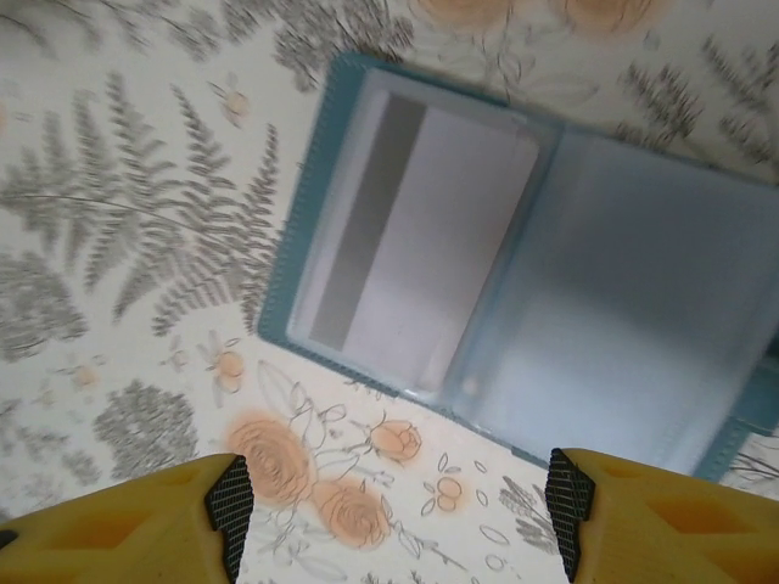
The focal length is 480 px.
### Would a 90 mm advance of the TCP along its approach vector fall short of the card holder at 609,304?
no

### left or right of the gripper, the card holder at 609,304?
right

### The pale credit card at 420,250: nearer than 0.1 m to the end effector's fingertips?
yes

